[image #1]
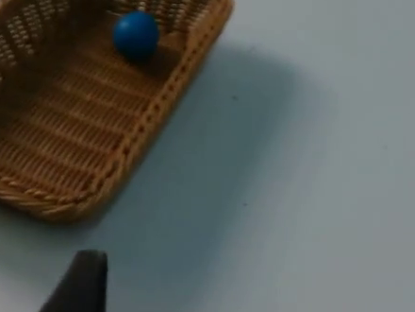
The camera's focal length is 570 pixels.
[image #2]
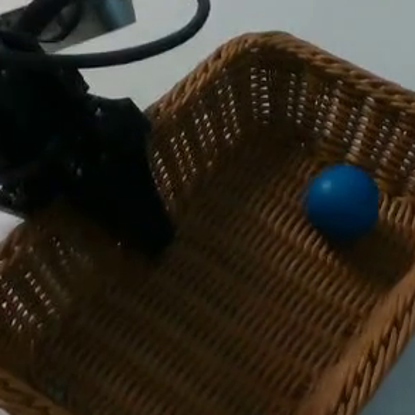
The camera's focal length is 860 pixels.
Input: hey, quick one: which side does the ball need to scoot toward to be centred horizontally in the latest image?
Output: Left.
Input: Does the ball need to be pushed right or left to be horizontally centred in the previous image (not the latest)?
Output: Right.
